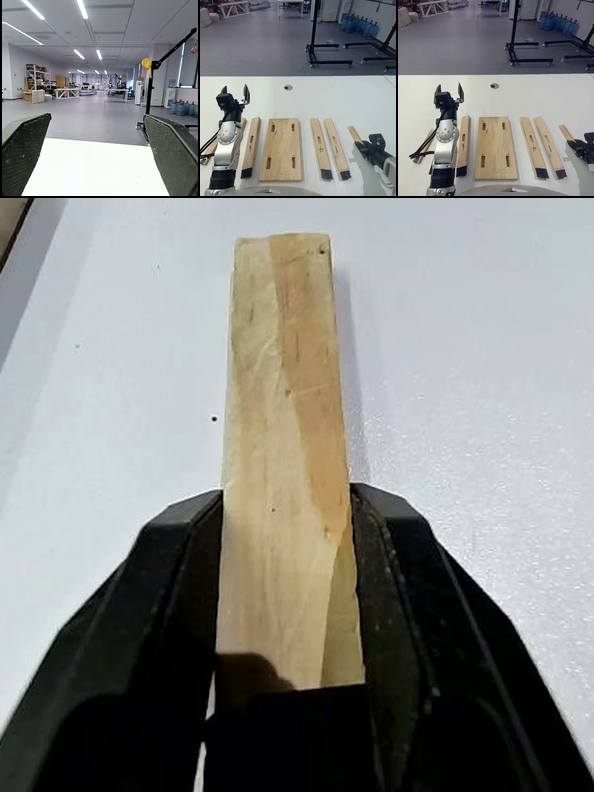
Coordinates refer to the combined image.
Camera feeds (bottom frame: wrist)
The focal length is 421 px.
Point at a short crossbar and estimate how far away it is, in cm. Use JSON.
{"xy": [283, 402], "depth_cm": 11.1}
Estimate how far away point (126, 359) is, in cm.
14.2
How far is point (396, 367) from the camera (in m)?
0.133
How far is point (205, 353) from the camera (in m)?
0.142
